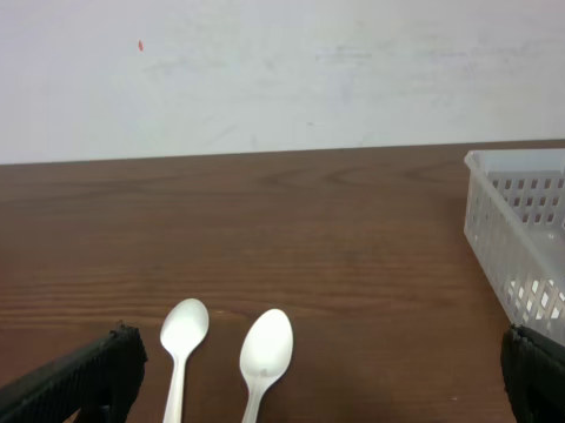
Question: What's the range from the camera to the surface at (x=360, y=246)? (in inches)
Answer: 15.6 inches.

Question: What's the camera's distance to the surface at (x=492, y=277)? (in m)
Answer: 0.324 meters.

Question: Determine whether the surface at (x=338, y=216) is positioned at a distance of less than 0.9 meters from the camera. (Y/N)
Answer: Y.

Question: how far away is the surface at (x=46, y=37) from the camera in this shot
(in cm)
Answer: 54.2 centimeters.

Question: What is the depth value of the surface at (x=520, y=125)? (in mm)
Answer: 575 millimeters.

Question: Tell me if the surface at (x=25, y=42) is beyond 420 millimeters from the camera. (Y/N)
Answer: Y.

